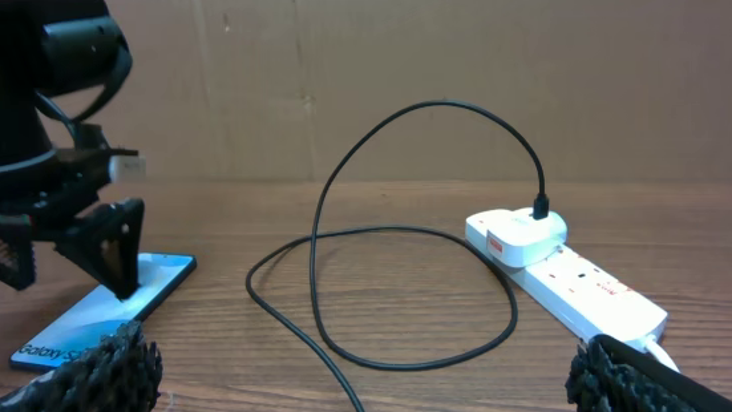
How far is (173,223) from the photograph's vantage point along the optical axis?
21.92 inches

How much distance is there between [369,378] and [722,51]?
0.56 m

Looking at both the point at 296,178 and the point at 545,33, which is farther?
the point at 296,178

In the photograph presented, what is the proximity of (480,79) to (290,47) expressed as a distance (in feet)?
0.84

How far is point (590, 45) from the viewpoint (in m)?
0.52

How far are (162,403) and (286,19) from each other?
45.9cm

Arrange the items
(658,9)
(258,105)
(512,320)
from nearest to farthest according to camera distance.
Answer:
(512,320) < (658,9) < (258,105)

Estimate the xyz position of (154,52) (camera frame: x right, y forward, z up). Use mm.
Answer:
(-297, 606, 216)

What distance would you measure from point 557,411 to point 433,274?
16.8 centimetres

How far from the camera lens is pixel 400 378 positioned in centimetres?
31.3

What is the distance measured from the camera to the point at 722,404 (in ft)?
0.21

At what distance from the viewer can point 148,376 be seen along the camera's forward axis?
92 millimetres

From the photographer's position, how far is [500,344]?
334 millimetres

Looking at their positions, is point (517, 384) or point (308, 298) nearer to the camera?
point (517, 384)

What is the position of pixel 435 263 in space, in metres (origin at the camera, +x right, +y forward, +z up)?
(0.071, 0.438, -0.059)

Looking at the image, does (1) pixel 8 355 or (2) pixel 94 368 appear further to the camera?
(1) pixel 8 355

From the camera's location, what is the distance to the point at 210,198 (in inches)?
24.51

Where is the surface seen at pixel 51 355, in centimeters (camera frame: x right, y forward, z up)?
(-25.2, 35.0, -12.0)

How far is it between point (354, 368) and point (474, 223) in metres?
0.20

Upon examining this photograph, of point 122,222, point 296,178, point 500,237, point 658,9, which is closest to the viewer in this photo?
point 122,222

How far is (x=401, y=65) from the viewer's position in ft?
1.85

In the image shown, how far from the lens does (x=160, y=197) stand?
64.0cm

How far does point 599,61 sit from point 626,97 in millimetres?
60
